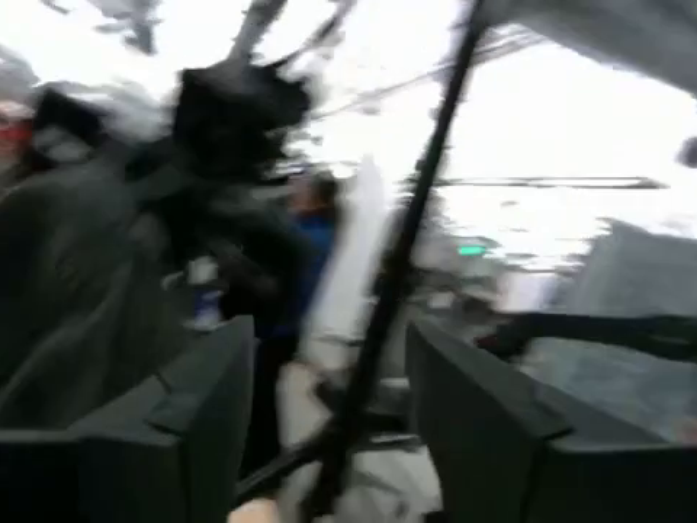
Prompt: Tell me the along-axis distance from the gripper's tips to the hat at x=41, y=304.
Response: Approximately 0.069m.

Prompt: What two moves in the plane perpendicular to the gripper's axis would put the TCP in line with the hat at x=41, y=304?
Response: 0.107m left; 0.021m down.

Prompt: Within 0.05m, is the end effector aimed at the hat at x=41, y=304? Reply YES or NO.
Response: NO

